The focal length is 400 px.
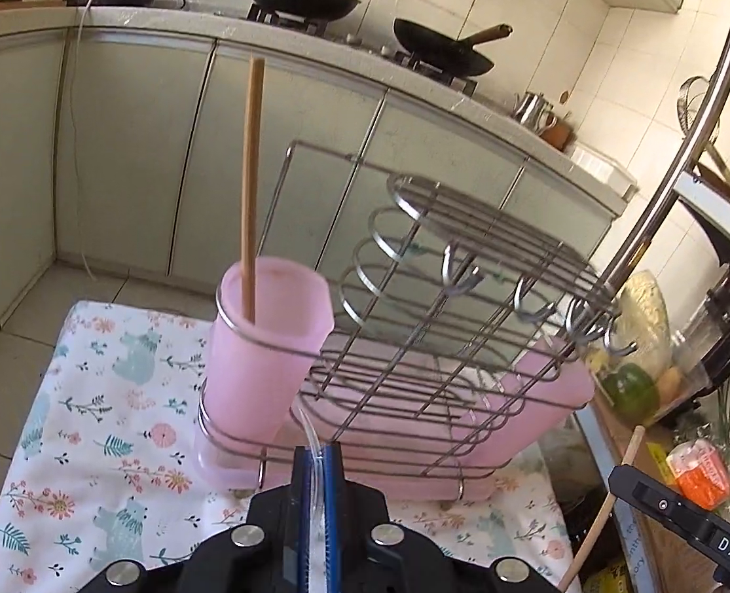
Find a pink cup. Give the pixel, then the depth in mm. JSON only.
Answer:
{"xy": [260, 366], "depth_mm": 193}

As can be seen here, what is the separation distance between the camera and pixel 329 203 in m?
0.972

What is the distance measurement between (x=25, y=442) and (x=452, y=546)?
0.361m

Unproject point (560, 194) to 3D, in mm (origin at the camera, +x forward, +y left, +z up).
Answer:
(994, -537, 291)

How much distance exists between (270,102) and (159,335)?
664mm

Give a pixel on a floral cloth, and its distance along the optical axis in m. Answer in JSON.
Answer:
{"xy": [105, 446], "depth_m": 0.238}

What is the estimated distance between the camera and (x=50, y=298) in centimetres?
85.4

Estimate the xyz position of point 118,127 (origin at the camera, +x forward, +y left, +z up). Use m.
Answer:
(0.770, 0.561, 0.427)

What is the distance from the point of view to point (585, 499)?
67.1 cm

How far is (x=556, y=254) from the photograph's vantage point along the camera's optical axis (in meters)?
0.212

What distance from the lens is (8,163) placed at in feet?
1.875

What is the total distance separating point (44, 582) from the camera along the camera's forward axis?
140 mm

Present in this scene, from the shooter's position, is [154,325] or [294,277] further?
[154,325]

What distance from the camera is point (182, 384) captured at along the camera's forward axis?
1.025ft

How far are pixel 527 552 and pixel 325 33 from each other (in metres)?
1.313

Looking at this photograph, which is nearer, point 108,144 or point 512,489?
point 512,489

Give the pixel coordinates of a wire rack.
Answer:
(446, 340)

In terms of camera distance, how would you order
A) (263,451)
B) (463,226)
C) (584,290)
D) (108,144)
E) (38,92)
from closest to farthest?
(463,226)
(584,290)
(263,451)
(38,92)
(108,144)

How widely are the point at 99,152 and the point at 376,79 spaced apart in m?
0.676

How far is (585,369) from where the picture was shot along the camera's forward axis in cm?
28.8
